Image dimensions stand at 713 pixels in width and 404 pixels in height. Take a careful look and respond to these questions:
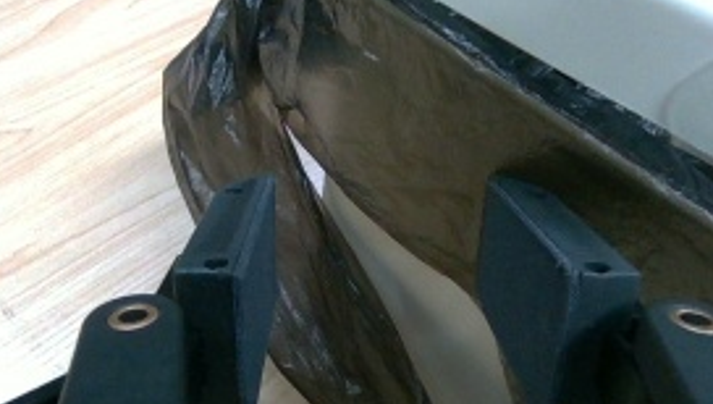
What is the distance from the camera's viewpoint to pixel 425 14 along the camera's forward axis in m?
0.112

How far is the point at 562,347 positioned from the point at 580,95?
51 mm

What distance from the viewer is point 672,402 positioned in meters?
0.062

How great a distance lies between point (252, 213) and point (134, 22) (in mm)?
251

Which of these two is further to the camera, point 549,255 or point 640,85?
point 640,85

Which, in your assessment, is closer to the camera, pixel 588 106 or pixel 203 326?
pixel 203 326

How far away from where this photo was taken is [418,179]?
0.424 ft

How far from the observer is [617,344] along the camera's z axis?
0.248 feet

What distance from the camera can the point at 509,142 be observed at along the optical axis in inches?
3.85

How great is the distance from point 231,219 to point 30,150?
19.3cm

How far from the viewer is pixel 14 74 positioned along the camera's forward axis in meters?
0.263

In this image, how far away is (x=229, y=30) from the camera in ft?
0.498

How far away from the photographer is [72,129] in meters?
0.249

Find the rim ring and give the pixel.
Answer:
(583, 9)

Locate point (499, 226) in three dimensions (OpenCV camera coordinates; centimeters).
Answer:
(2.4, 0.4, 9.8)

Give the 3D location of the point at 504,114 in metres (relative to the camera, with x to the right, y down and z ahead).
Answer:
(0.026, -0.016, 0.103)

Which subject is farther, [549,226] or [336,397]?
[336,397]

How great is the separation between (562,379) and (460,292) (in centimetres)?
5.5
